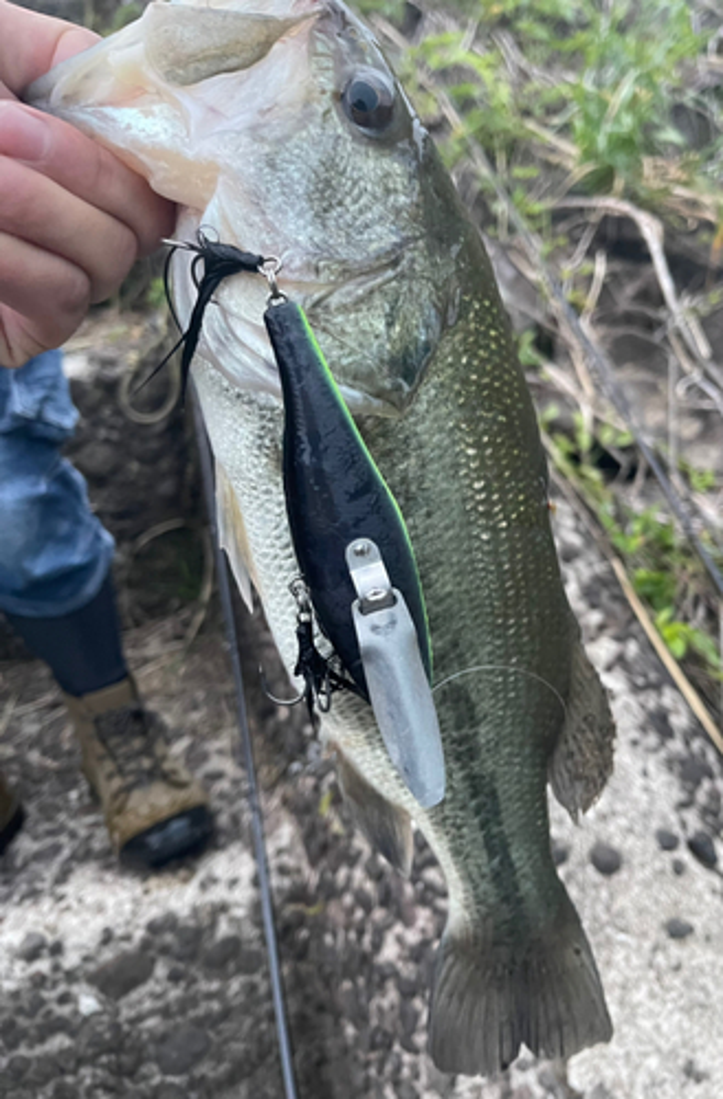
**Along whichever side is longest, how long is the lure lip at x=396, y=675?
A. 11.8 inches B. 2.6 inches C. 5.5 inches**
B

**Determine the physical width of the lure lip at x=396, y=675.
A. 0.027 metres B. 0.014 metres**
B

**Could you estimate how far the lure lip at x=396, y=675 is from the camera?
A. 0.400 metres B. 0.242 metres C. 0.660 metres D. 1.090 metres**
B

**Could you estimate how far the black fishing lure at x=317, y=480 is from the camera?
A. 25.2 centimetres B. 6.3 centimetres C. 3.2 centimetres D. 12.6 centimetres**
A

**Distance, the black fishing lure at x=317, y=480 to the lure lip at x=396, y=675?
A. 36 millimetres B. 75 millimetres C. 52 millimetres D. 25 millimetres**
C

